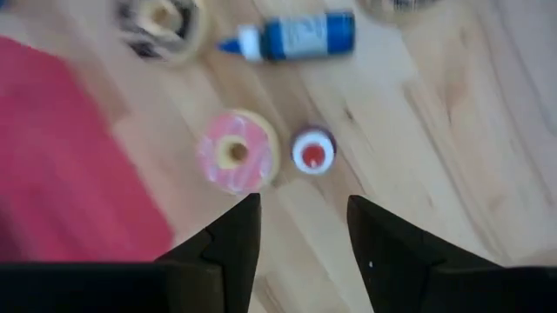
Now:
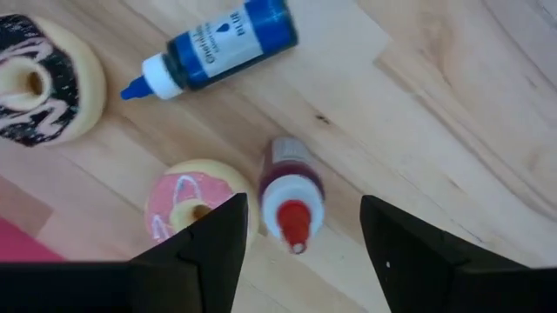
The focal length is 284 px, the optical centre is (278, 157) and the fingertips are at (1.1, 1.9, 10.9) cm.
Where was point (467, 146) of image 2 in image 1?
[448, 173]
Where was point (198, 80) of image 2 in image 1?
[277, 56]
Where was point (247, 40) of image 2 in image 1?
[320, 40]
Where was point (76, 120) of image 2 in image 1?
[182, 53]
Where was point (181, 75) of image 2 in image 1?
[265, 48]
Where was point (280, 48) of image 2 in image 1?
[339, 54]
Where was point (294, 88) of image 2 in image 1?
[338, 86]
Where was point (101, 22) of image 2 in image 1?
out of view
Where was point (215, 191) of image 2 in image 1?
[255, 136]
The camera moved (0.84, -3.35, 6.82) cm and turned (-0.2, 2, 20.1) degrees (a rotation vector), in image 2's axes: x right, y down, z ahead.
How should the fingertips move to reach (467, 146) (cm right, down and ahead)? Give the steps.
Same point in image 1: (448, 173)
Lens distortion: small
Without the rotation = (448, 173) rotated by (0.2, -2, -20.1) degrees = (430, 115)
Shift in x = 430 - 467 = -37 px
Pixels from centre = 430 - 278 = 152 px
Depth = (focal length · move right - pixels from centre · move ahead) / shift = (284 · 0.84 - 152 · 6.82) / (-37) = (238.56 - 1036.64) / (-37) = -798.08 / (-37) = 21.6 cm
Right of the camera = (x - centre x) · depth / focal length = (467 - 278) · 21.6 / 284 = 14.4 cm
Down from the camera = (y - centre y) · depth / focal length = (146 - 157) · 21.6 / 284 = -0.8 cm
Offset = (right, down, depth) - fingertips = (14.4, -0.8, 21.6) - (1.1, 1.9, 10.9) = (13.3, -2.7, 10.7) cm
Between the fingers? no
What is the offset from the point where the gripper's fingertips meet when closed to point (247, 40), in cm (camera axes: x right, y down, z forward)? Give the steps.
Same point in image 1: (320, 40)
Lens distortion: small
Without the rotation = (320, 40) rotated by (0.2, -2, -20.1) degrees = (267, 33)
Shift in x = 267 - 247 = 20 px
Pixels from centre = 267 - 278 = -11 px
Depth = (focal length · move right - pixels from centre · move ahead) / shift = (284 · 0.84 - (-11) · 6.82) / 20 = (238.56 - (-75.02)) / 20 = 313.58 / 20 = 15.7 cm
Right of the camera = (x - centre x) · depth / focal length = (247 - 278) · 15.7 / 284 = -1.7 cm
Down from the camera = (y - centre y) · depth / focal length = (40 - 157) · 15.7 / 284 = -6.5 cm
Offset = (right, down, depth) - fingertips = (-1.7, -6.5, 15.7) - (1.1, 1.9, 10.9) = (-2.8, -8.4, 4.8) cm
Between the fingers? no
